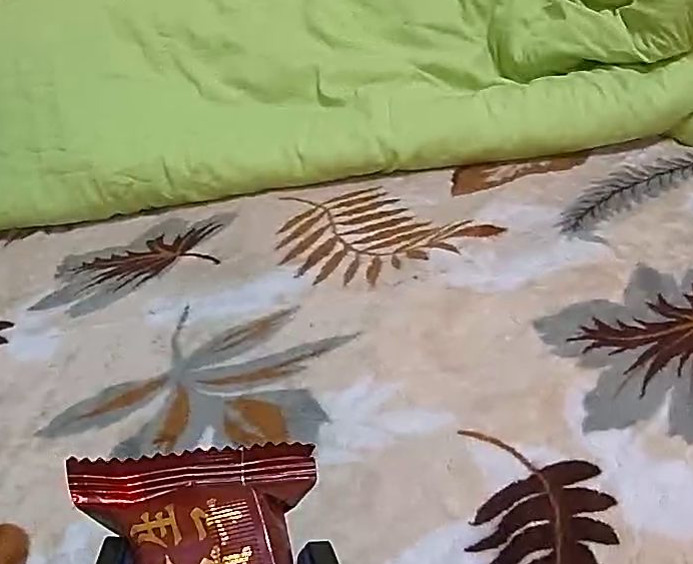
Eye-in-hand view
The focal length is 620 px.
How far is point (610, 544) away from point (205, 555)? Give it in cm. around 16.7 cm
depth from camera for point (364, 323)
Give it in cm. around 34.3 cm
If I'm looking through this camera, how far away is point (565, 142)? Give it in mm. around 511 mm
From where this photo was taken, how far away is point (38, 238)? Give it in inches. around 21.2 in
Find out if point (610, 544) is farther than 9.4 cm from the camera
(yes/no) yes
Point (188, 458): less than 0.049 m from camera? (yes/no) no
